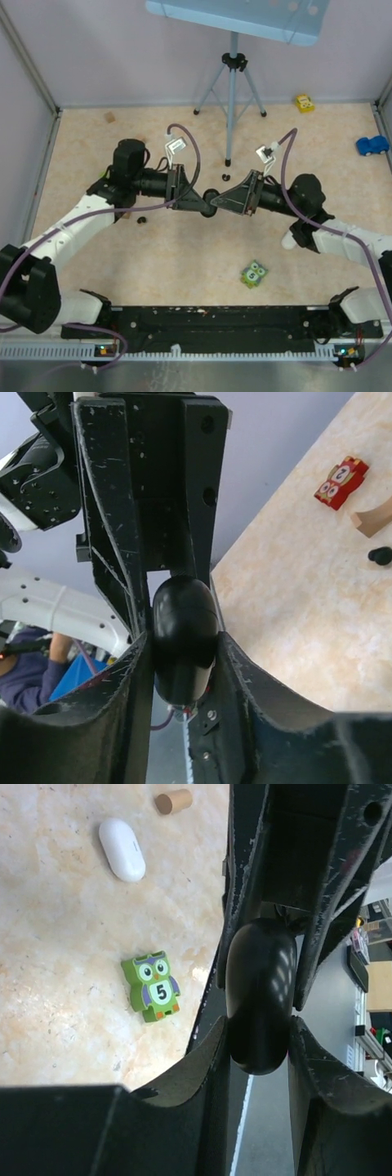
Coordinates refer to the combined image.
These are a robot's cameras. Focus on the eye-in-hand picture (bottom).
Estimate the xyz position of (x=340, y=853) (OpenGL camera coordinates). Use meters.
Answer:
(0.056, 0.050, -0.130)

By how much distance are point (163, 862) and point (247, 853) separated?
1.106ft

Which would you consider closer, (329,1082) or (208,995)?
(329,1082)

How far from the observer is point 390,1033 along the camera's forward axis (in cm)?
291.1

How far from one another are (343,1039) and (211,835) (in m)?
0.54

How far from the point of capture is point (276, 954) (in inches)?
4.37

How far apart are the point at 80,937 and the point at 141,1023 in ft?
0.35

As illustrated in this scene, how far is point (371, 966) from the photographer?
2.88 m

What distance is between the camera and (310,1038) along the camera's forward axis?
0.11 meters

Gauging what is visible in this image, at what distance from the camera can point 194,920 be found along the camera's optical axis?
0.48 meters

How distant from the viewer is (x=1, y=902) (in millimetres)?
314

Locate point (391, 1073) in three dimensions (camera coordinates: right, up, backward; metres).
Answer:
(0.584, -0.283, -0.971)

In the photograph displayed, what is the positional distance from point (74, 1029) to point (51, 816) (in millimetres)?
201

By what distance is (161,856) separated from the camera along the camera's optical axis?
0.46 metres

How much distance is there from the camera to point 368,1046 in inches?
33.76

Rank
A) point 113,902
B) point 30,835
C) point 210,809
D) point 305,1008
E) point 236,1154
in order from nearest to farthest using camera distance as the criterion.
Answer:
point 30,835 → point 113,902 → point 236,1154 → point 210,809 → point 305,1008

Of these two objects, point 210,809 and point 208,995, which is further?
point 210,809
